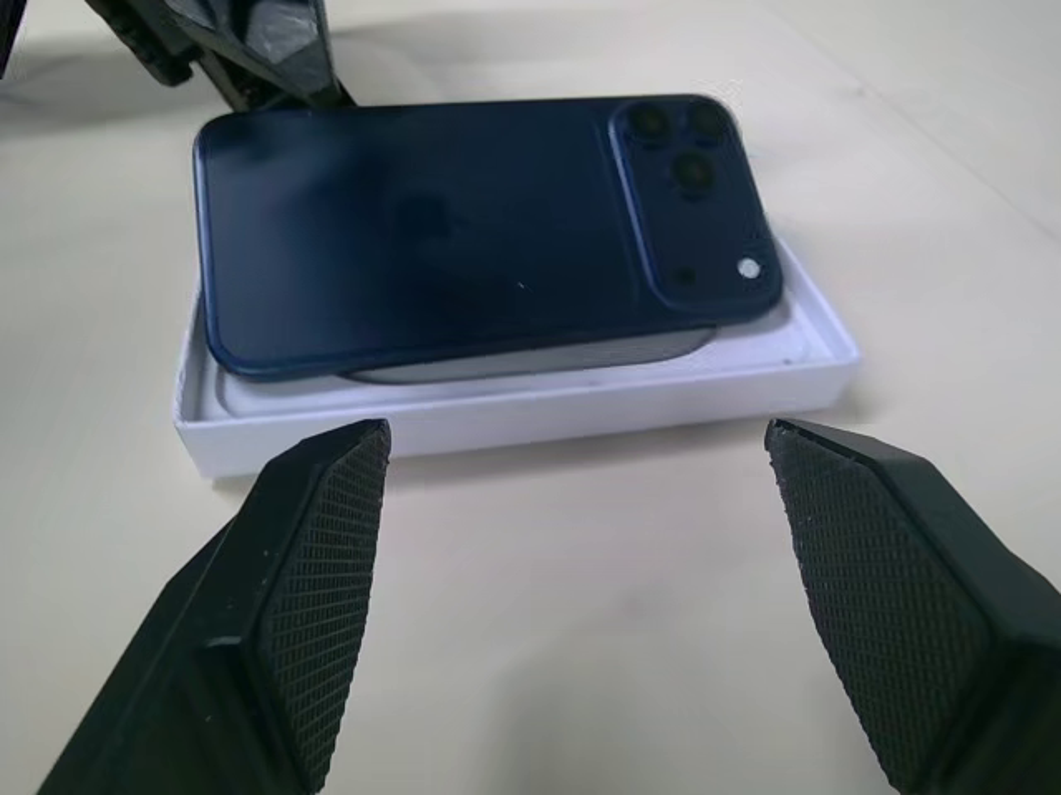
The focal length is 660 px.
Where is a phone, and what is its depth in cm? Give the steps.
Pixel: (599, 236)
Edges: (200, 252), (760, 201)
Apparent span = sqrt((760 - 200)^2 + (252 - 201)^2) = 562 px
Real span ≈ 15.5 cm
Distance from the camera = focal length * real span / apparent span = 660 * 15.5 / 562 = 18.2 cm
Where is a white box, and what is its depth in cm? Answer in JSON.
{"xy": [451, 413], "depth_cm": 15.3}
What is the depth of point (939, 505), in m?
0.068
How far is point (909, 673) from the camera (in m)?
0.066
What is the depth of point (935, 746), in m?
0.062
